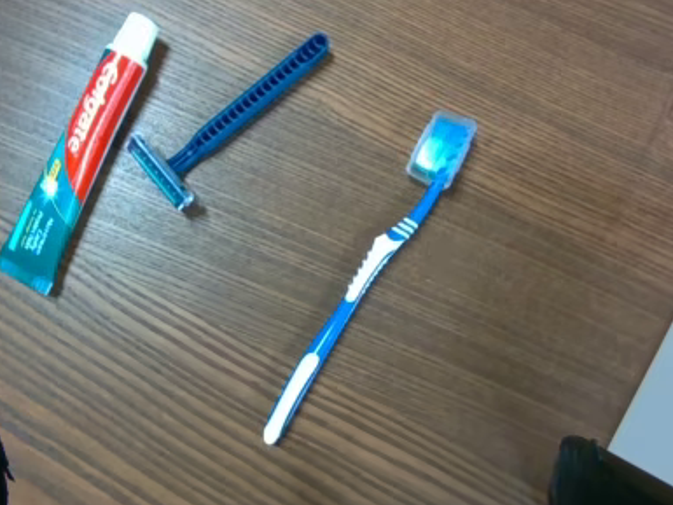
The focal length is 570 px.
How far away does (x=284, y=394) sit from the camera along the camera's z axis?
27.5cm

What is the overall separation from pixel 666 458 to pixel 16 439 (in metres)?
0.300

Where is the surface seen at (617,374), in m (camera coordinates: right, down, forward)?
(0.140, 0.062, 0.296)

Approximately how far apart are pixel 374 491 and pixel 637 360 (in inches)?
5.79

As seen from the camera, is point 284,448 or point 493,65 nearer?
point 284,448

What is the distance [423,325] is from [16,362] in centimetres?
20.6

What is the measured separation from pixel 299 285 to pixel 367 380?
0.190 feet

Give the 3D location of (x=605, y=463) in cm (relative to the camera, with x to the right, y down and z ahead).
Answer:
(3.8, 3.0, 8.4)

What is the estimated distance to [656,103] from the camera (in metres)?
0.311

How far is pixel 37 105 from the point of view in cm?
28.1

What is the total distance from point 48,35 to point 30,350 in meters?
0.164

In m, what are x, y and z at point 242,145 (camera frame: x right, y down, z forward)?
(-0.049, -0.055, 0.289)

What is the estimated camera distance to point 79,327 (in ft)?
0.898

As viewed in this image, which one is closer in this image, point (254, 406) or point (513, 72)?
point (254, 406)

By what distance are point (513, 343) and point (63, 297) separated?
8.95 inches

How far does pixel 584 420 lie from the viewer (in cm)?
29.3

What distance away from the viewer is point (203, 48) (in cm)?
29.2

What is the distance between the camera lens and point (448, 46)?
0.303 m

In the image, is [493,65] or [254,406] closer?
[254,406]

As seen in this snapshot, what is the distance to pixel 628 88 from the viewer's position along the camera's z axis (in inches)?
12.21

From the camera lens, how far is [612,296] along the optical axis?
0.300 metres
